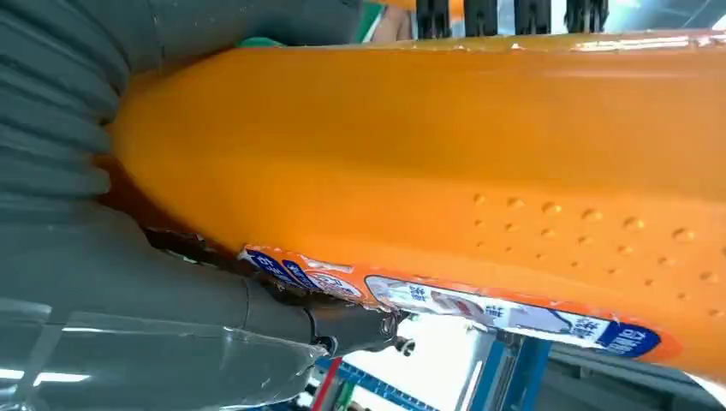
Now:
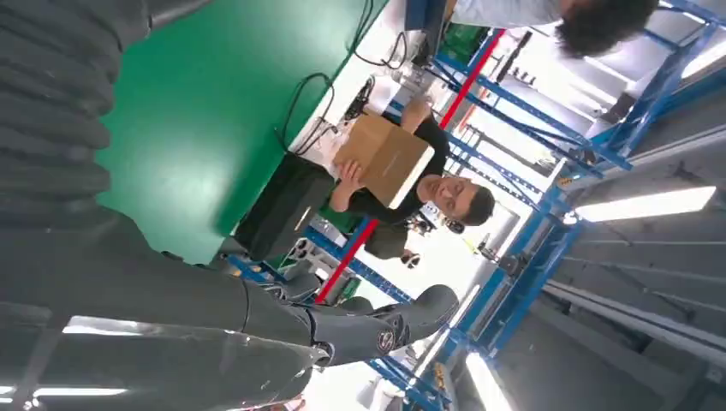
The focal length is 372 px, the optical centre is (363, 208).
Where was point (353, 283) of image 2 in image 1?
[346, 387]
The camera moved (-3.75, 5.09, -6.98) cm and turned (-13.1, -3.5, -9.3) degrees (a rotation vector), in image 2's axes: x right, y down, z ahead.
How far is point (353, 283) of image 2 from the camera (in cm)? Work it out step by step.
Match in image 1: (346, 387)
Lens distortion: small
Without the rotation = (346, 387) rotated by (13.1, 3.5, 9.3) degrees = (349, 288)
Parallax in y = 288 - 283 = 5 px, too small to triangulate
Depth ~ 430.8 cm
